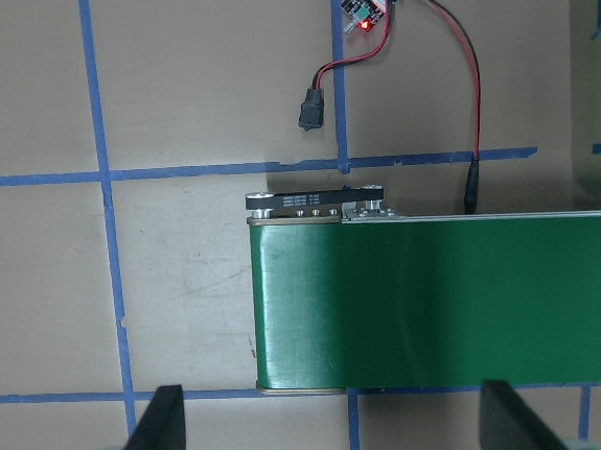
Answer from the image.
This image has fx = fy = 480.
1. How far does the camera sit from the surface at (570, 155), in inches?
18.4 in or so.
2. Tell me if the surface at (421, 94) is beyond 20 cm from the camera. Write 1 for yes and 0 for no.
1
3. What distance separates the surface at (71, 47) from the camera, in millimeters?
It's about 464 mm away.
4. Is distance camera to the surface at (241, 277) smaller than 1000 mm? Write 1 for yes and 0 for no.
1
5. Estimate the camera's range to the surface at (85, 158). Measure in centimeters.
It's about 48.1 cm away.
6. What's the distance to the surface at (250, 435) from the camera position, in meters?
I'd say 0.525 m.
